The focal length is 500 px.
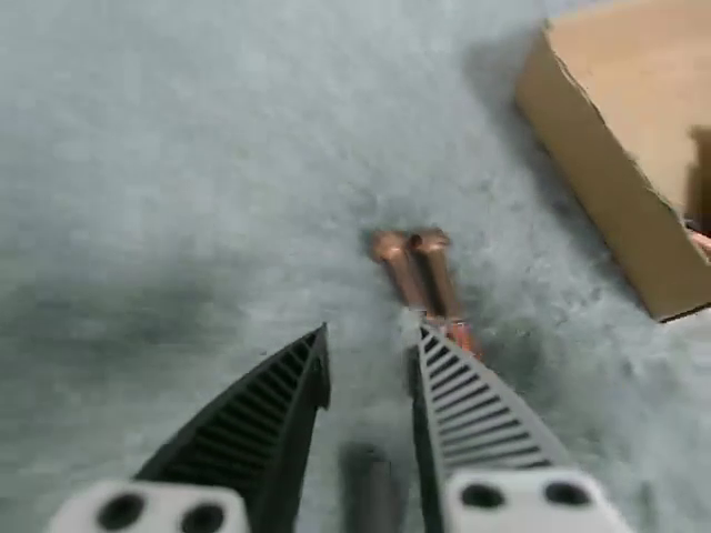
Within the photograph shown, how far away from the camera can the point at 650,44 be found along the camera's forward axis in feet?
0.95

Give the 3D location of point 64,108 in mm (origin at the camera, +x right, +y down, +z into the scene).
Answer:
(-162, -88, 281)

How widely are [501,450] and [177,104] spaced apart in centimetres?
26.5

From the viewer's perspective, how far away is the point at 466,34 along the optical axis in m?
0.31

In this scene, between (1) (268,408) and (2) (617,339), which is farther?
(2) (617,339)

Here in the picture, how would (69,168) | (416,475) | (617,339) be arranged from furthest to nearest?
(69,168) > (617,339) > (416,475)

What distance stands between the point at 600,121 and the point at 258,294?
7.04 inches

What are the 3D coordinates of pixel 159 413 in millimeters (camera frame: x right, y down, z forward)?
(-85, 64, 218)

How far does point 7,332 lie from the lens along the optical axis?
0.23 metres

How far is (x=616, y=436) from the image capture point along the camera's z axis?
22.0 cm

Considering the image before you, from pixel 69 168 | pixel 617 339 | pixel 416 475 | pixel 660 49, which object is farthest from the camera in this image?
pixel 660 49

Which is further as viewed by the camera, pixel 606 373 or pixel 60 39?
pixel 60 39

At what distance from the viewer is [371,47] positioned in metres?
0.30

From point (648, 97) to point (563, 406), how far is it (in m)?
0.19

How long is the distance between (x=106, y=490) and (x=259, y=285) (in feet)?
0.55

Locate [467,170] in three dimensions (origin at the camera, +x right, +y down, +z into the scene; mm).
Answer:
(60, -52, 271)

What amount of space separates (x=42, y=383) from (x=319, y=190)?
0.16 meters

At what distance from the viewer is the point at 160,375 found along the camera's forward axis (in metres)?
0.22

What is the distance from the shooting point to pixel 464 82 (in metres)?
0.29

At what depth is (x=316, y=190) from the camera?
0.26m

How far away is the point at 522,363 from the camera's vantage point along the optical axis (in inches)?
9.11

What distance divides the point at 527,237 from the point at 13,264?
9.99 inches

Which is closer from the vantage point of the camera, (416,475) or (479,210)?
(416,475)
